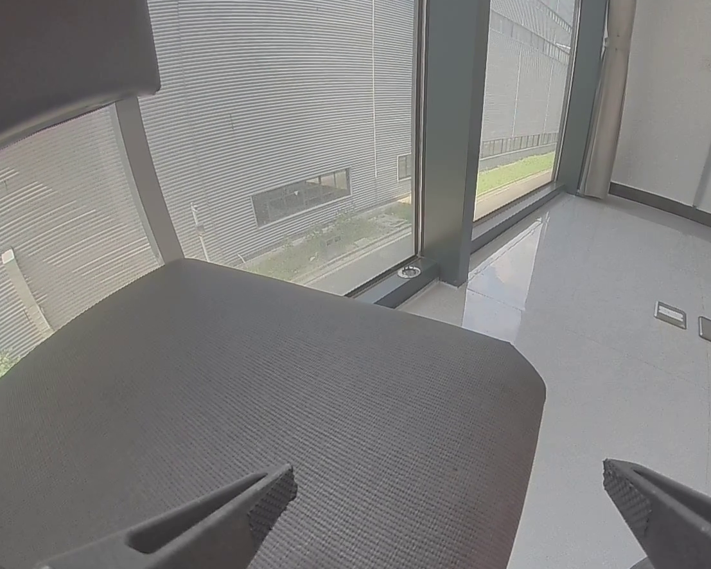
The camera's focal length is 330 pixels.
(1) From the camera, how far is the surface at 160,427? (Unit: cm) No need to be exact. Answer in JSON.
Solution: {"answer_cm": 16}
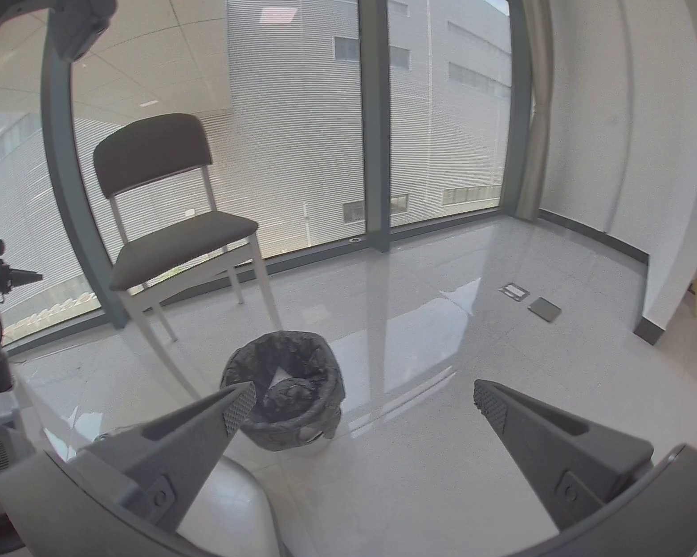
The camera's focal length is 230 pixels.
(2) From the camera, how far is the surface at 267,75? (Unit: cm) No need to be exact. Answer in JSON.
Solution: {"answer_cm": 80}
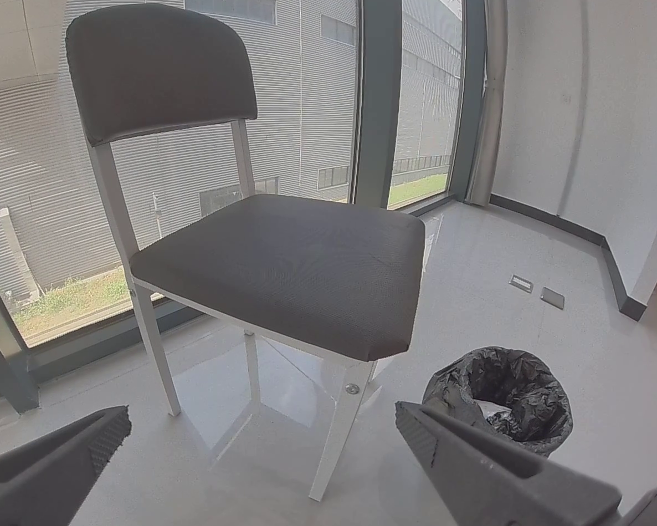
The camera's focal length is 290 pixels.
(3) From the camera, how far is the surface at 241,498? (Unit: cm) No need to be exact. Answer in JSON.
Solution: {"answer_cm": 42}
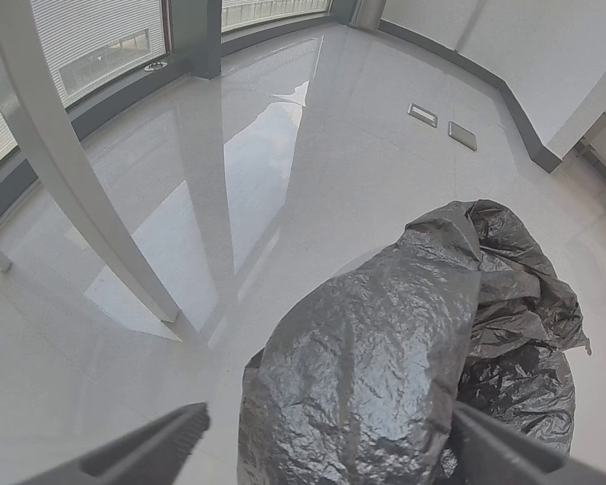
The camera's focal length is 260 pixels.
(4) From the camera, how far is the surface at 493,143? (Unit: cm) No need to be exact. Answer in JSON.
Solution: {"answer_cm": 90}
